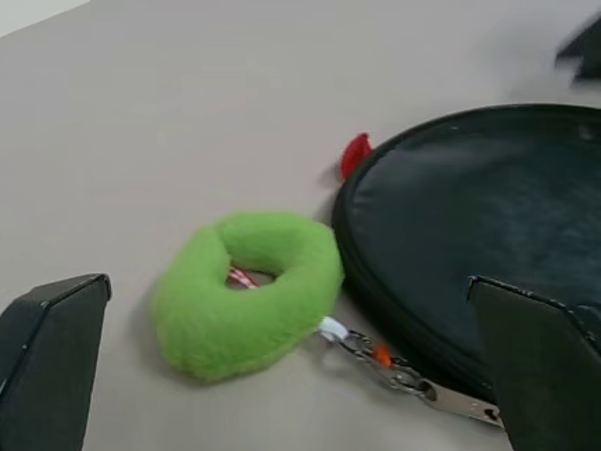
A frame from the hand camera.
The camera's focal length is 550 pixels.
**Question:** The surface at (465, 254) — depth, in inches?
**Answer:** 8.1

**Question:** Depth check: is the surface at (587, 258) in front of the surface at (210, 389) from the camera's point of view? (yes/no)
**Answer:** No.

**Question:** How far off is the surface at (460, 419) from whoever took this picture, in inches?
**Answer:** 6.7

